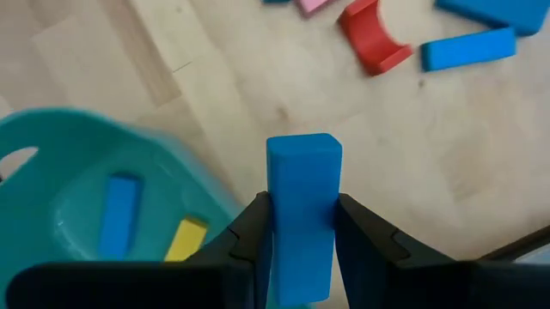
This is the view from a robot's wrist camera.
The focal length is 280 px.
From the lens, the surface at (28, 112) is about 0.133 m away.
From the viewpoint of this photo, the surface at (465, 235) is 0.283 m away.
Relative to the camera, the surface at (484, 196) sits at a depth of 0.276 m.
